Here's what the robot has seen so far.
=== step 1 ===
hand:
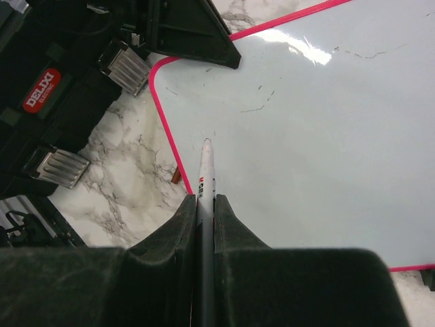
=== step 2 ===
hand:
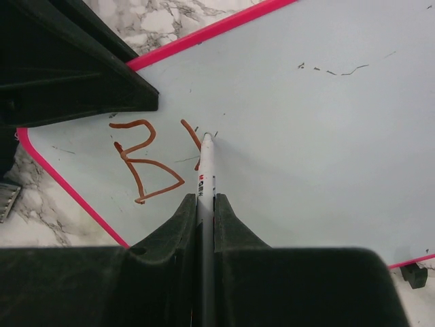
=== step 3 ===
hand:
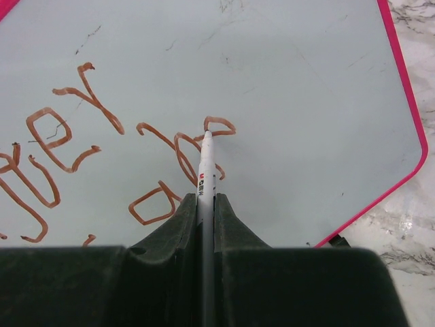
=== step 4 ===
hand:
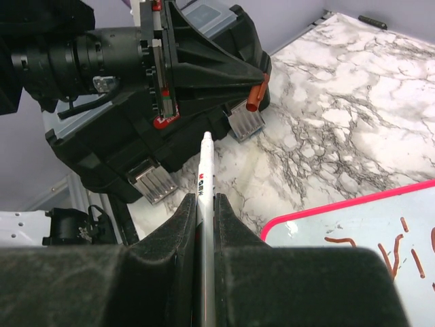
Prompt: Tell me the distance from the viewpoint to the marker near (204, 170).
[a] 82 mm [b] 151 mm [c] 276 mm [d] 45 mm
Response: b

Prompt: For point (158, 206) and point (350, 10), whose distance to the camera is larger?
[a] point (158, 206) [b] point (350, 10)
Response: b

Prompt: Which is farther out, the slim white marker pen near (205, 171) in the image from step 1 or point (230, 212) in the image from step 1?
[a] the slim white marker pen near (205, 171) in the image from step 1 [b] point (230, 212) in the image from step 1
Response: a

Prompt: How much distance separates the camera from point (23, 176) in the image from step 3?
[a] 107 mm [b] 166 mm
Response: b

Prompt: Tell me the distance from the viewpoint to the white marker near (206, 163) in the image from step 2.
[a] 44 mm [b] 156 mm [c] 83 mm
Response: b

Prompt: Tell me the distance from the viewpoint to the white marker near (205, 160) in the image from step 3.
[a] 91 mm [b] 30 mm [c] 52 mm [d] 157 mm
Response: d

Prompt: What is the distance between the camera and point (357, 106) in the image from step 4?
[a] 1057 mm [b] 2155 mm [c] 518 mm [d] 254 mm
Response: c

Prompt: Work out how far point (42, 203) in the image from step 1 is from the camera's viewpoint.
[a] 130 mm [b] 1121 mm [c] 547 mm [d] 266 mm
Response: c

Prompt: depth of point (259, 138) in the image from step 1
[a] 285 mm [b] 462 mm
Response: a

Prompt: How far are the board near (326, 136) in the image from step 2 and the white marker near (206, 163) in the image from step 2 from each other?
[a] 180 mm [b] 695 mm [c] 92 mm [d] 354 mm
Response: c

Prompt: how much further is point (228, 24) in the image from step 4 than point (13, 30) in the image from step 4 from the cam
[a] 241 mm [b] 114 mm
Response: a

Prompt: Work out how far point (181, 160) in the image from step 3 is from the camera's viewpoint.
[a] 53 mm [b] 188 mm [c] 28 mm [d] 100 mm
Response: b

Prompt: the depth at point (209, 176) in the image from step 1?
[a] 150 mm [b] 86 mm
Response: a

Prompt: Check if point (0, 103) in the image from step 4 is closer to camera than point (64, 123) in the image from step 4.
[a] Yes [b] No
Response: a

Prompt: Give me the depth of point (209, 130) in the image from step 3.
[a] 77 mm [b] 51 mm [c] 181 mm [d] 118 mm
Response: c

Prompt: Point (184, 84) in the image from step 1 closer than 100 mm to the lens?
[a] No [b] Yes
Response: a

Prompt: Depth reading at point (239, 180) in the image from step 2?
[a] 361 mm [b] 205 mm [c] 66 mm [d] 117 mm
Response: b

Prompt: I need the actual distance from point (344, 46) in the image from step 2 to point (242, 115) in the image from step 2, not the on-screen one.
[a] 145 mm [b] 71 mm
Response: b

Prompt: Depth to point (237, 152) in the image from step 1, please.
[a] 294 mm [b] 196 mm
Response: a

